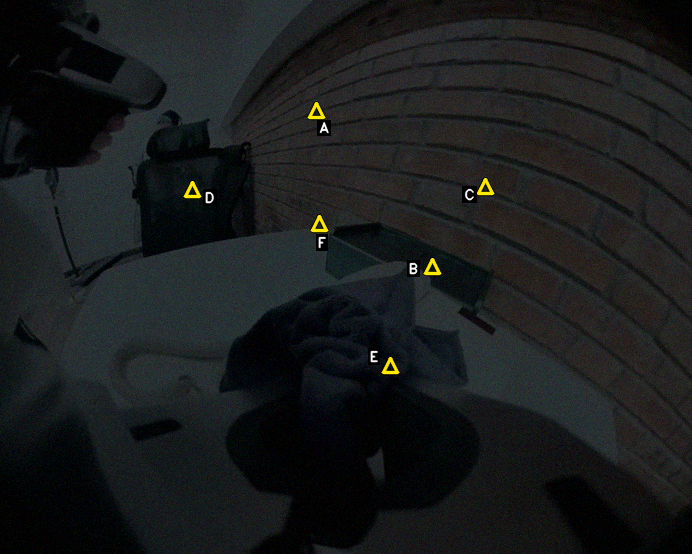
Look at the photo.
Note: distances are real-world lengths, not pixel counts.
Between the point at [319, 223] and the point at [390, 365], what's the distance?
From the point at [319, 223] to the point at [390, 365] it is 60.5 centimetres.
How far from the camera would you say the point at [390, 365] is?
From where the picture was taken, the point at [390, 365] is about 7.1 centimetres away.
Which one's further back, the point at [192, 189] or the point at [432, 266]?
Checking the point at [192, 189] against the point at [432, 266], the farther from the camera turns out to be the point at [192, 189].
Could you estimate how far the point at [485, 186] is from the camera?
From the lens, the point at [485, 186] is about 23.2 centimetres away.
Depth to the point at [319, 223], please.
By my estimate, the point at [319, 223] is 62.4 centimetres from the camera.
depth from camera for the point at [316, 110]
The photo places the point at [316, 110] at a depth of 50.0 centimetres.
